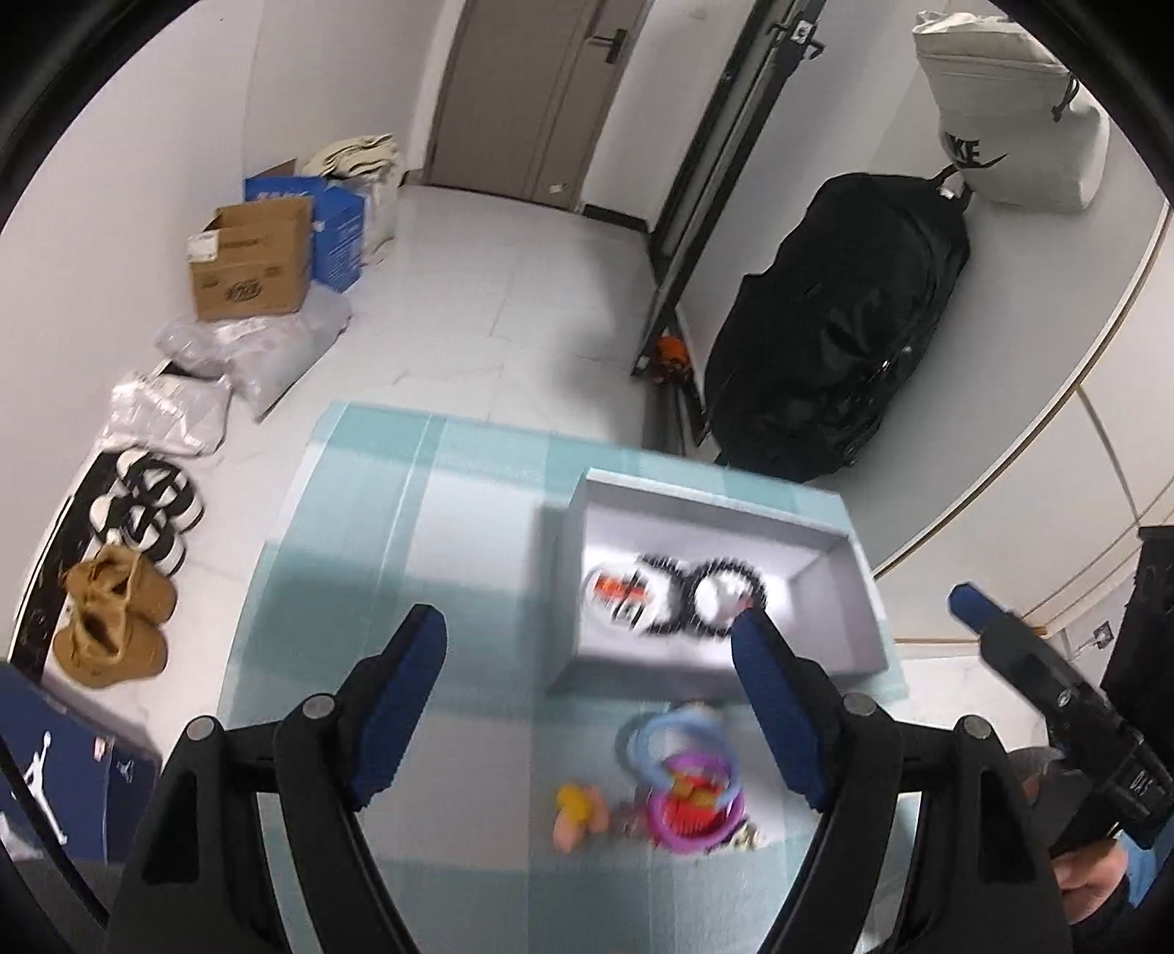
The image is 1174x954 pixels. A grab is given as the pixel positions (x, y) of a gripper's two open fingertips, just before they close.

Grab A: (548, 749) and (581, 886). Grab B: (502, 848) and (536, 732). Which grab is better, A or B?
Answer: A

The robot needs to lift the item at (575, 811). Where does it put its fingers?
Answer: [[539, 869], [600, 765]]

